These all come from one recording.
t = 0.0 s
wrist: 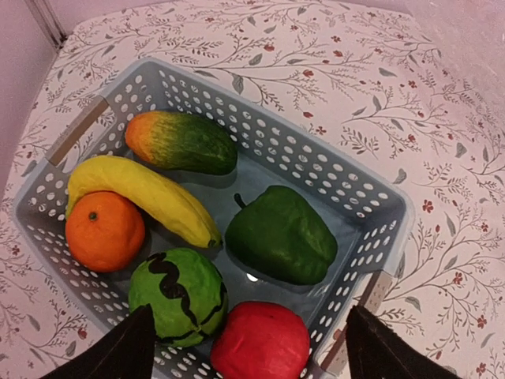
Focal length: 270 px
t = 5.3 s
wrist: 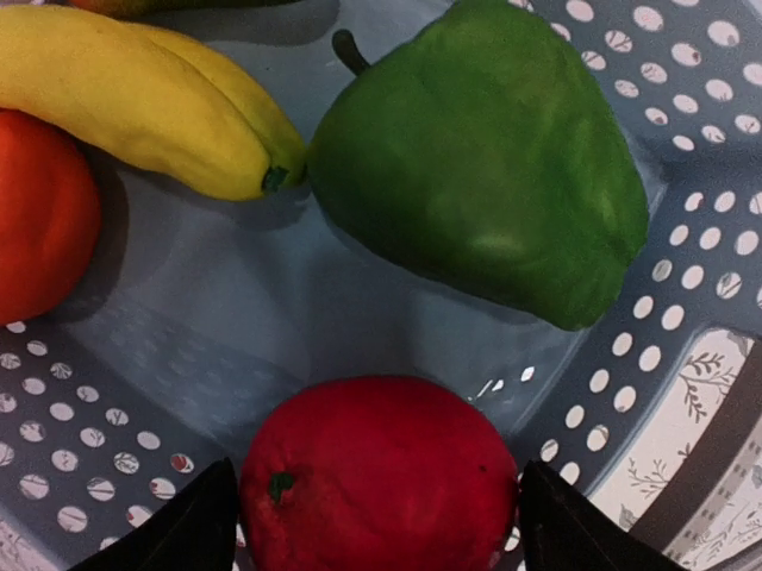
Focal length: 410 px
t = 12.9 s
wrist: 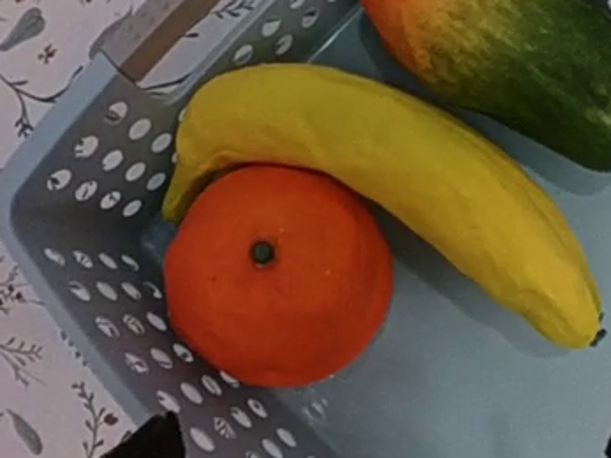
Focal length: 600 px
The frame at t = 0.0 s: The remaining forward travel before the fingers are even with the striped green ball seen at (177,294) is 54 mm.
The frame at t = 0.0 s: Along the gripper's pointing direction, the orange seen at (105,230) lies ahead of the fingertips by 95 mm.
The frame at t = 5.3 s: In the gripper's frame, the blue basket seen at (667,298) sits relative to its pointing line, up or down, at 37 mm up.
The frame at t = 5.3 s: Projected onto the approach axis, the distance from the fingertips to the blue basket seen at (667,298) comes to 30 mm.
